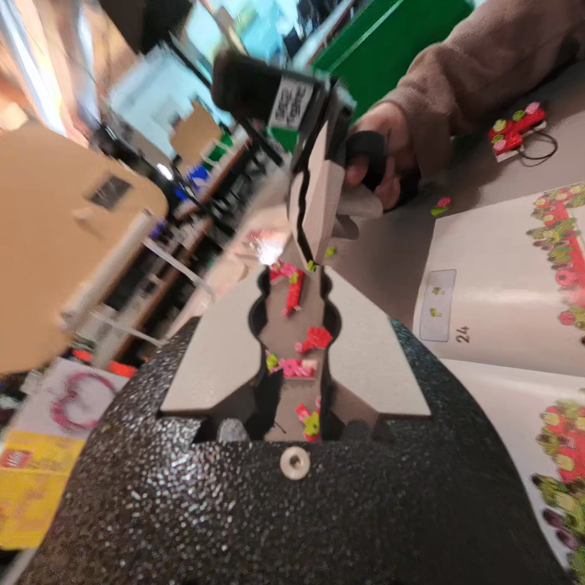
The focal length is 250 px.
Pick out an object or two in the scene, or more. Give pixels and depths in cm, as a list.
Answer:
- brown sleeve [474,69]: 19.4 cm
- open instruction booklet [494,303]: 14.5 cm
- grey table [380,253]: 23.8 cm

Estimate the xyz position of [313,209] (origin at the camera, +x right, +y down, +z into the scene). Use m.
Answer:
(0.013, -0.053, 0.156)

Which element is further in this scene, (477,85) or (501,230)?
(477,85)

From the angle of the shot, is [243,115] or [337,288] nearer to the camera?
[337,288]

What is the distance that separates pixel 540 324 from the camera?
0.415 feet

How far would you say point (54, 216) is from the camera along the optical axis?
0.351 m

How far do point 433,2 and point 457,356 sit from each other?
377 mm

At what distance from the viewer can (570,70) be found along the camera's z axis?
0.200 m

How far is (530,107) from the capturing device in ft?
0.619

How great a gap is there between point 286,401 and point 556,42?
0.351 meters

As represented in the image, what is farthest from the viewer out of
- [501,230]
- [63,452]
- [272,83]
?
[63,452]

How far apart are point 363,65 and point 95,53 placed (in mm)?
6257

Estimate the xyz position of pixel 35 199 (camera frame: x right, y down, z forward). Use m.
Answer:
(-0.363, -0.131, 0.347)

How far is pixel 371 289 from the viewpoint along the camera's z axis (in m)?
0.221

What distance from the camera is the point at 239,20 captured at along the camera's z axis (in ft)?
15.061

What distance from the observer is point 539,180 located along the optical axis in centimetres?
17.0

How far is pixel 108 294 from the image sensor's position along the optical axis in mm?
2313

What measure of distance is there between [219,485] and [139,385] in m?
0.038
